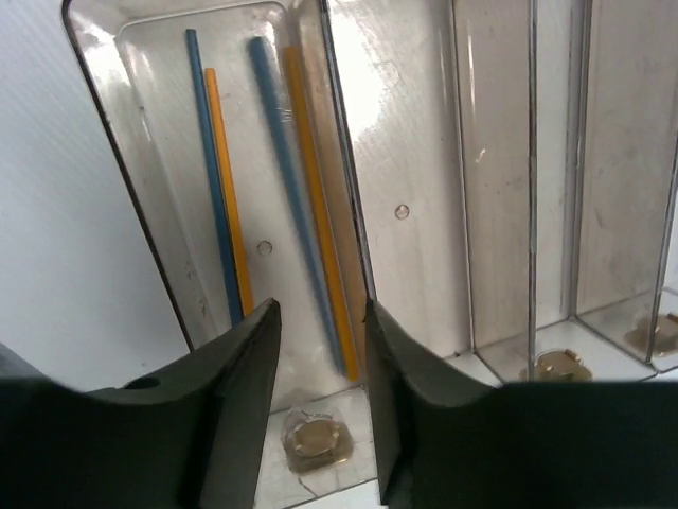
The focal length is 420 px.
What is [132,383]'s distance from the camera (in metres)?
0.075

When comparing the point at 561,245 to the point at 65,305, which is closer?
the point at 65,305

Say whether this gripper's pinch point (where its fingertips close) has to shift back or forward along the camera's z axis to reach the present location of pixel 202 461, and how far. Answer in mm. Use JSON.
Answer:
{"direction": "back", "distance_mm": 85}

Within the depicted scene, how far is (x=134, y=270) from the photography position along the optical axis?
21.1cm

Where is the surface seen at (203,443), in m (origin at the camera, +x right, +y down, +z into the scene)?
(-0.021, 0.028, 0.063)

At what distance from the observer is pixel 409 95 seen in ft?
0.696

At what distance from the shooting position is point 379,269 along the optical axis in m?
0.244

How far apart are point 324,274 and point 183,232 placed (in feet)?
0.257

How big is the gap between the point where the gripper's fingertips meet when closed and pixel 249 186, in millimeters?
90

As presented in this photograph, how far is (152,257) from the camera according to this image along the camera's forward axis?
0.211m

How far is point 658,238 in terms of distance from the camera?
216 millimetres

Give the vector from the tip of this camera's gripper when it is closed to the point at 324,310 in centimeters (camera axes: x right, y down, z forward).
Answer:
(-0.2, 1.2, 9.6)

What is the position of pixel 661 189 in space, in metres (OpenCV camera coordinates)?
(0.162, -0.036, 0.206)

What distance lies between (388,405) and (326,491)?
16.1 centimetres

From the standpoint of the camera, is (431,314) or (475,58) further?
(431,314)

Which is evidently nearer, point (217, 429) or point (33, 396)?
point (33, 396)

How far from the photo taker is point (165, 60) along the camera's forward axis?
181 millimetres

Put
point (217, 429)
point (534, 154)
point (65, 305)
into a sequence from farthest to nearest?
point (534, 154) → point (65, 305) → point (217, 429)

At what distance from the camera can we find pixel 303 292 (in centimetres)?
23.8

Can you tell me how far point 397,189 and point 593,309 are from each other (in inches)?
6.41

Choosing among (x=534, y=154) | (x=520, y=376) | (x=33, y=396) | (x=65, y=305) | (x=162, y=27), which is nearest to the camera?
(x=33, y=396)

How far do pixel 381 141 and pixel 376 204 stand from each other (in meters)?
0.033

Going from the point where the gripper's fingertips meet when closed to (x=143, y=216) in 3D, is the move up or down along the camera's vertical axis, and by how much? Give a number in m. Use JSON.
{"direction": "up", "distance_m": 0.038}

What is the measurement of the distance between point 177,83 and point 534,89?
0.186 m

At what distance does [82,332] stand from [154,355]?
3.8 centimetres

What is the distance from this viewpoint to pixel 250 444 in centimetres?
9.8

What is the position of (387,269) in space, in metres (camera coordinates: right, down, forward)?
(0.028, 0.005, 0.245)
